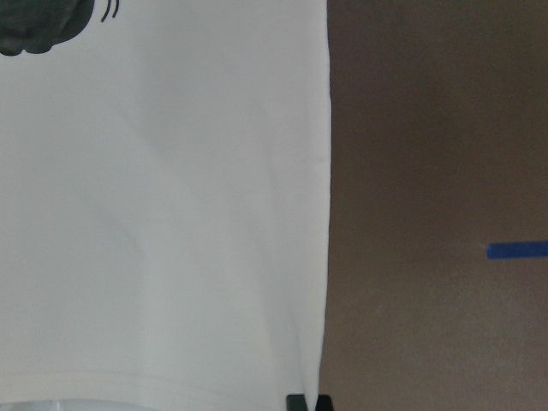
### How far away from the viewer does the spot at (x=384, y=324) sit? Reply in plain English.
26.8 cm or so.

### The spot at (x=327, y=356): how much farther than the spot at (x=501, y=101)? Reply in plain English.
Depth difference is 4.3 cm.

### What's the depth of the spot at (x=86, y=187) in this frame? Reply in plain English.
Looks like 26.3 cm.

